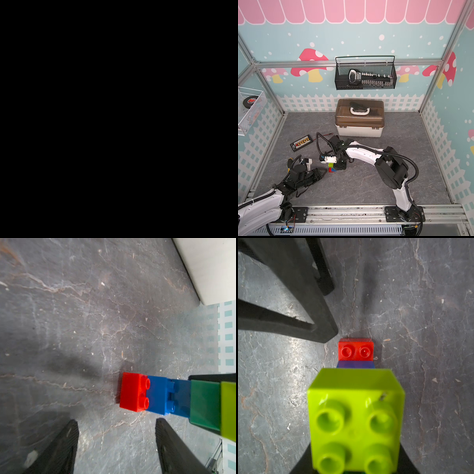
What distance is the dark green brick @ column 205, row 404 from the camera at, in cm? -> 10.1
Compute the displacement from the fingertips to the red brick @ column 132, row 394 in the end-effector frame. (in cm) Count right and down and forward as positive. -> (1.6, -0.1, 3.1)
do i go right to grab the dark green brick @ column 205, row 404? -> Yes
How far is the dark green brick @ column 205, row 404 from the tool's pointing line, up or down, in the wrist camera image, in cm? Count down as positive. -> -0.9
